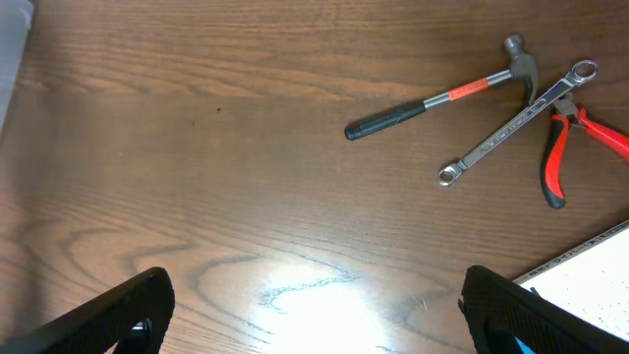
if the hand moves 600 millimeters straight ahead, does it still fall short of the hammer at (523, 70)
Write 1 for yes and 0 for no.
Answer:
0
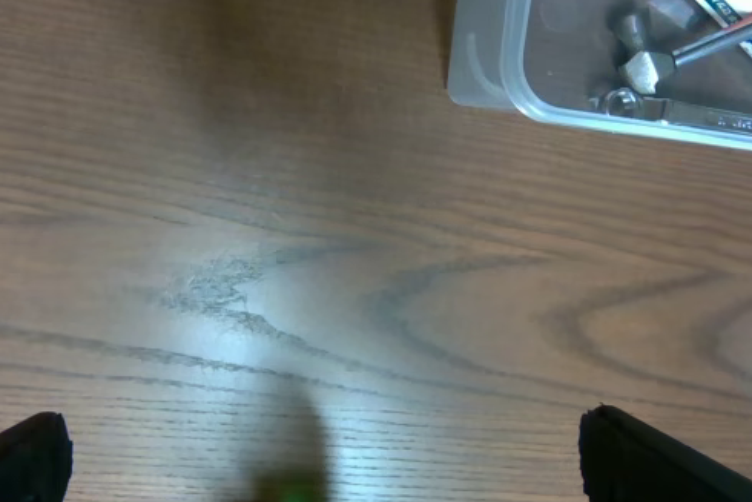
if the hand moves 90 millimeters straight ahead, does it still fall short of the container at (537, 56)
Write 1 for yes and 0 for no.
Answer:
1
